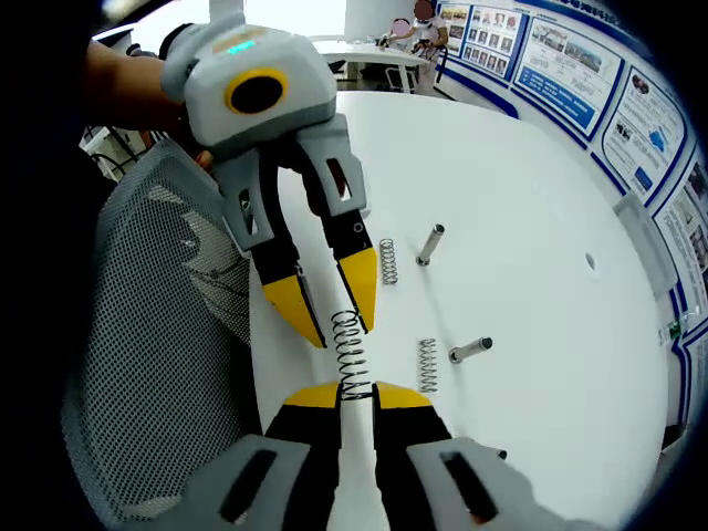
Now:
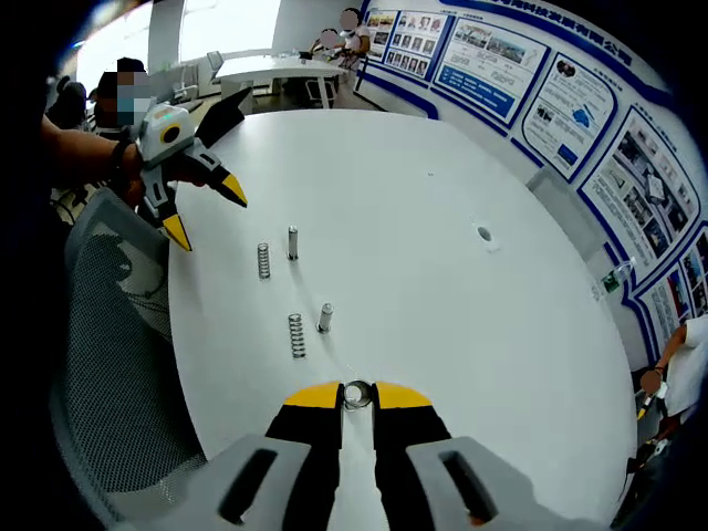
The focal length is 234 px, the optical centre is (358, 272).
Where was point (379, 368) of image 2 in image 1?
[504, 406]
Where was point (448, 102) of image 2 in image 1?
[529, 105]
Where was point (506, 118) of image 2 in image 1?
[586, 130]
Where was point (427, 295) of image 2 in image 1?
[550, 326]
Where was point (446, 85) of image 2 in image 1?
[526, 87]
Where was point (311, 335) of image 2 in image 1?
[444, 366]
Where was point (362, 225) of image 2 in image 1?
[492, 233]
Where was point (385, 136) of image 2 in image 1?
[492, 134]
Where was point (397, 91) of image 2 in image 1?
[477, 88]
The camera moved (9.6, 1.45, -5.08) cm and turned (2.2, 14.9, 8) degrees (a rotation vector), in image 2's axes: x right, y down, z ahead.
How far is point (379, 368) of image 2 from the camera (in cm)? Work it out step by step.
In image 1: (504, 406)
Lens distortion: too large to triangulate
Estimated depth ~ 26.2 cm
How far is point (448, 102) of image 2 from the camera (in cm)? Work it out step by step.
In image 1: (529, 105)
Lens distortion: too large to triangulate
Estimated depth ~ 196.2 cm
